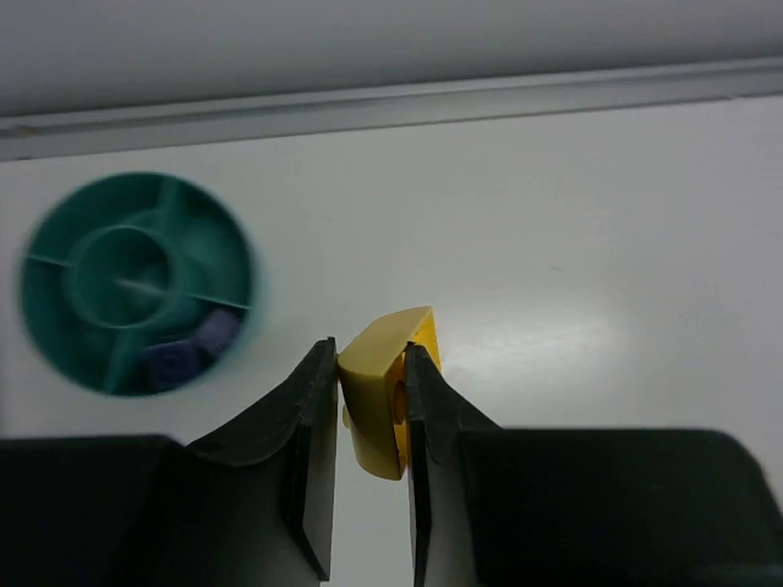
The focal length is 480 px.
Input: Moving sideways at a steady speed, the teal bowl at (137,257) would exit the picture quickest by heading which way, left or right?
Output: left
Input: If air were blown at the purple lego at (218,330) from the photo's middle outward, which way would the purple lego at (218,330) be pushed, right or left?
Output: left
